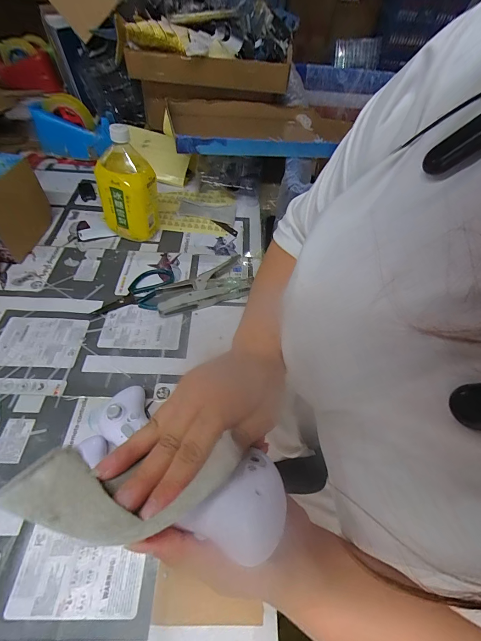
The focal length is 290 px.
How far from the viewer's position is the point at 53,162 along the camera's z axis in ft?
2.56

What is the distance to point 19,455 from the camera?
378 mm

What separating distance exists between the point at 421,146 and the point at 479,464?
0.17 meters

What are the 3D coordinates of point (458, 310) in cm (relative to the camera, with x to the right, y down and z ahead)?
(10.4, -0.5, 14.0)

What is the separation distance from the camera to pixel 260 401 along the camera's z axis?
18.4 centimetres

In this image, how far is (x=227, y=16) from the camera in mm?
653

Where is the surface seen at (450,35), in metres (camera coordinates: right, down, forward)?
(0.117, -0.158, 0.163)

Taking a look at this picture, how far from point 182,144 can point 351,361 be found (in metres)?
0.60

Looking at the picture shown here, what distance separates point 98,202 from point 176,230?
0.671 ft

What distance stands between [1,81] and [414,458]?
138.4cm

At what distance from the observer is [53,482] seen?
15.3 centimetres

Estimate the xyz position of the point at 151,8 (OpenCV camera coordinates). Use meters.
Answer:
(-0.177, -0.620, 0.583)

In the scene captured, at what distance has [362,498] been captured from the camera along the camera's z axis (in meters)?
0.15

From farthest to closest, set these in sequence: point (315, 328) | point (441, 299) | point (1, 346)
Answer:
point (1, 346) > point (315, 328) > point (441, 299)

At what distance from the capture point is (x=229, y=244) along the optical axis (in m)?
0.64

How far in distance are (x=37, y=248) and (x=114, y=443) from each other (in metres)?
0.45

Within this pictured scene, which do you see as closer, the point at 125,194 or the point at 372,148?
the point at 372,148

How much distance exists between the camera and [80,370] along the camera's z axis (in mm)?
450

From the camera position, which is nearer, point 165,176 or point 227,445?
point 227,445

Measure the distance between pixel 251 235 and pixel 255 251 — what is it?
60 mm

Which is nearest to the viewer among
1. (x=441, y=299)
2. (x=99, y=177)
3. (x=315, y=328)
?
(x=441, y=299)

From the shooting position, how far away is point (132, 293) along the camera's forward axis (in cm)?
53.9

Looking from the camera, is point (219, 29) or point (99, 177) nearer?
point (99, 177)
